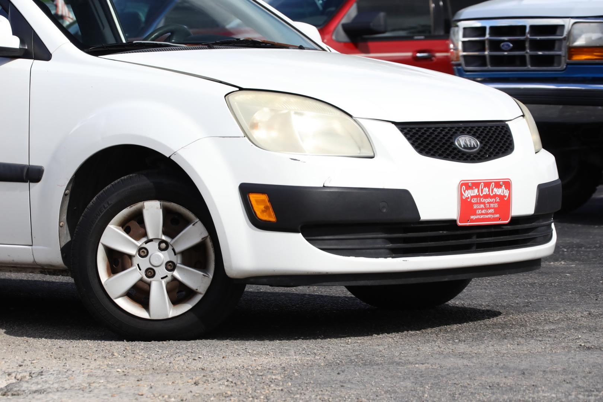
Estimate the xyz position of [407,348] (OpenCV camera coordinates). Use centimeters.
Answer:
(39, 54, 742)

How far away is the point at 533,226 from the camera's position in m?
8.25

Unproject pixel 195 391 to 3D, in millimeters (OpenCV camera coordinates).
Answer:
(-321, 579, 6176)

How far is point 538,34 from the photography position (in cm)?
1412

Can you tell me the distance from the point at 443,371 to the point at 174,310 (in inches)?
58.1

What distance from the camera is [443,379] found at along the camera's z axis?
6364 millimetres

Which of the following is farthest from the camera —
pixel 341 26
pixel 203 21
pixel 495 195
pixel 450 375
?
pixel 341 26

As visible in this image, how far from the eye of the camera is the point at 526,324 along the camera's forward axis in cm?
831

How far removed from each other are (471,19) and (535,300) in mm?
5593

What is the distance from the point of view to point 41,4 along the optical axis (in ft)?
28.2

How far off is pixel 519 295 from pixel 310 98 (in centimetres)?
273

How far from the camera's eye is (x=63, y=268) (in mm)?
8284

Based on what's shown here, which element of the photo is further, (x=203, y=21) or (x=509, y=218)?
(x=203, y=21)

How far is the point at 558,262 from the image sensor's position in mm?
11936

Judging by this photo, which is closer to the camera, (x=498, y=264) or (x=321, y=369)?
(x=321, y=369)

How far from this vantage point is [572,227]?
14.9 meters

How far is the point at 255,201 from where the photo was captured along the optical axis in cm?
729

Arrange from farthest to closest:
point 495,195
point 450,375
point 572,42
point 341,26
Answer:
1. point 341,26
2. point 572,42
3. point 495,195
4. point 450,375

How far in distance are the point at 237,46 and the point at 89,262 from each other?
5.41ft

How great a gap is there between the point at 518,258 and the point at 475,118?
0.63 m

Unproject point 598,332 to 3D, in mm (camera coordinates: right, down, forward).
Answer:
(1144, 508, 7839)

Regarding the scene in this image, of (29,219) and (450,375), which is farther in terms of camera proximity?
(29,219)

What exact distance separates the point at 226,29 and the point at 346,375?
3.58 meters
